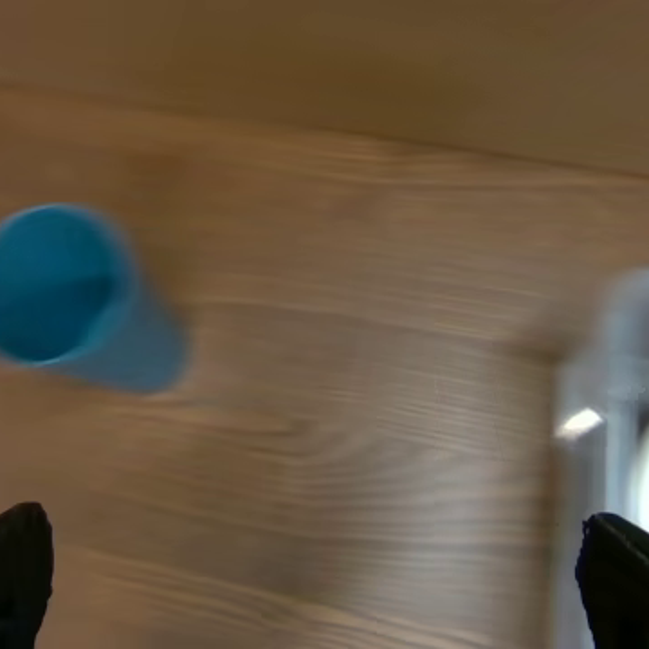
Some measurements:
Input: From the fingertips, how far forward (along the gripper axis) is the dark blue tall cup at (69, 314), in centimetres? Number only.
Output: 30.6
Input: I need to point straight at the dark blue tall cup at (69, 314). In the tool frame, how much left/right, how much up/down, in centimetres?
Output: 18.0 left / 10.3 down
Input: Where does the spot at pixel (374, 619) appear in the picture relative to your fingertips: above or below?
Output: below
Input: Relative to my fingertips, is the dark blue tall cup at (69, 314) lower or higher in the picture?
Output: higher
